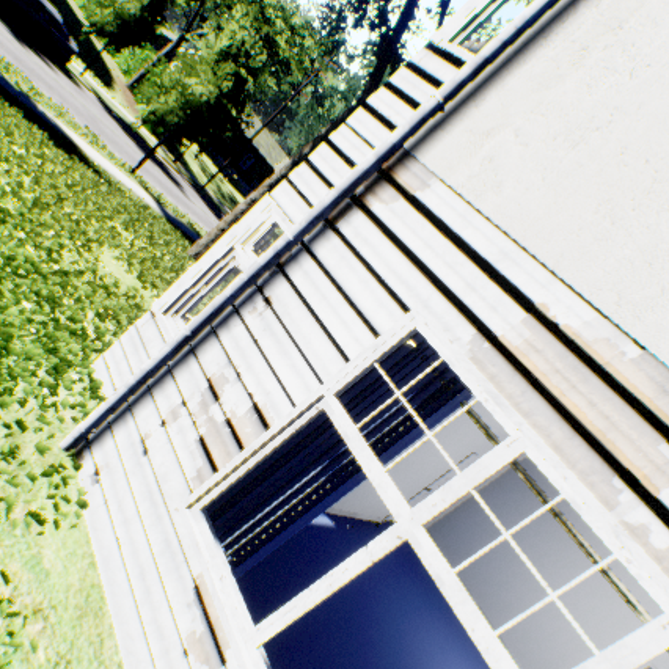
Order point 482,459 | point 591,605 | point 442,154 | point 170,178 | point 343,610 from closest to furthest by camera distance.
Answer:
1. point 482,459
2. point 442,154
3. point 343,610
4. point 591,605
5. point 170,178

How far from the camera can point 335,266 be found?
347 centimetres

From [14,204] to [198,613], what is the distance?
6.73m

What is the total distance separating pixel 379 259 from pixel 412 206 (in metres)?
0.41

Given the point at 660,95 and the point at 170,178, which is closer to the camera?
the point at 660,95

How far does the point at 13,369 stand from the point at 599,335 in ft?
13.7

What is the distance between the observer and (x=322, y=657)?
15.9 ft

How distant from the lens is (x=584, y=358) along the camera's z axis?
256cm

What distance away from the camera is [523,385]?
2.63 metres

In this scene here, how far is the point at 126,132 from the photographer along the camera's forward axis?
1054 inches

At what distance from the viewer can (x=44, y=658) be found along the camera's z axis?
2.57m

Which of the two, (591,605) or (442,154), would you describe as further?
(591,605)

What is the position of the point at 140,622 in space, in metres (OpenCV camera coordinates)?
(-1.26, 1.88, 3.06)

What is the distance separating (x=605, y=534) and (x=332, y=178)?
3459 mm

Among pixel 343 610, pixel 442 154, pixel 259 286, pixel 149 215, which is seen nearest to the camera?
pixel 442 154

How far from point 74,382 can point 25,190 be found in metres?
5.34

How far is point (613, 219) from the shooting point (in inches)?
109

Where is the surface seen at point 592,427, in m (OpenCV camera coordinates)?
(1.21, 0.45, 2.42)

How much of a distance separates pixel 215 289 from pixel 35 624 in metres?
3.20

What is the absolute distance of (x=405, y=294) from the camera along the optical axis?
124 inches

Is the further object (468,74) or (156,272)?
(156,272)

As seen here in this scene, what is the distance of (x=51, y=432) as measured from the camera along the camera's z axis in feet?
12.7

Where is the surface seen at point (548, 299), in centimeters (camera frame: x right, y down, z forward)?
(112, -18, 275)
